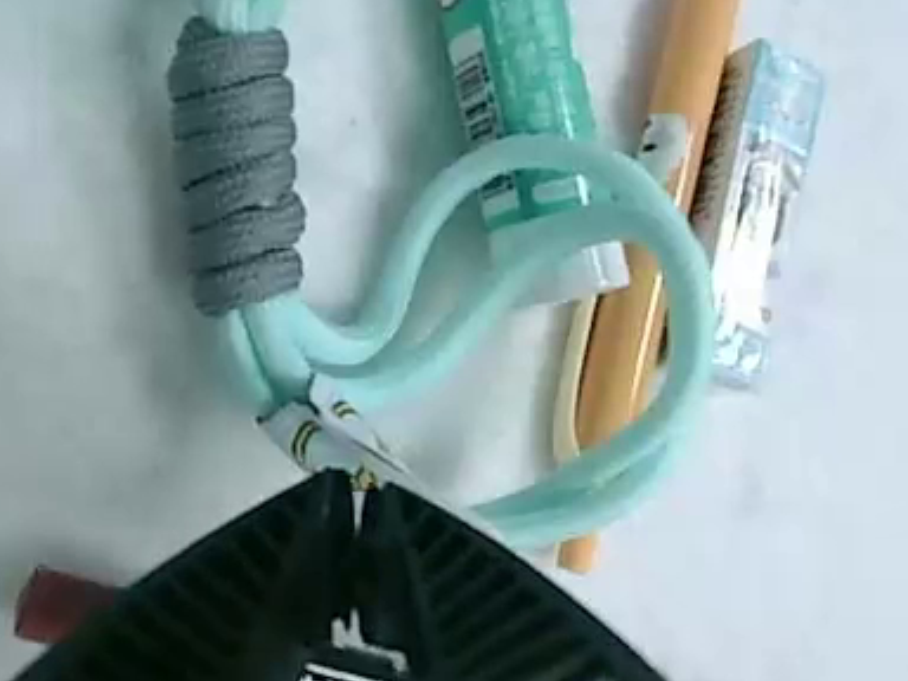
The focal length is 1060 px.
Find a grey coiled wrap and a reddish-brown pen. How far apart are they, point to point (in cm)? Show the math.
Grey coiled wrap: pixel (240, 161), depth ≈ 12.7 cm
Reddish-brown pen: pixel (57, 601), depth ≈ 12.8 cm
Gap in the image plane ≈ 5.7 cm
Depth gap = 12.8 - 12.7 = 0.1 cm
Straight-line distance = √(gap in the image plane² + depth gap²) = √(5.7² + 0.1²) = 5.7 cm
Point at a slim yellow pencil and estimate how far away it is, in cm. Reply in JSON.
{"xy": [684, 128], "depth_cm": 17.3}
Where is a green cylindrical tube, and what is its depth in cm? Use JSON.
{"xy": [519, 60], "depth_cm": 14.9}
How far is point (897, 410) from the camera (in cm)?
20.6
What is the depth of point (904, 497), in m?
0.205
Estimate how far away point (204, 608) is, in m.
0.104
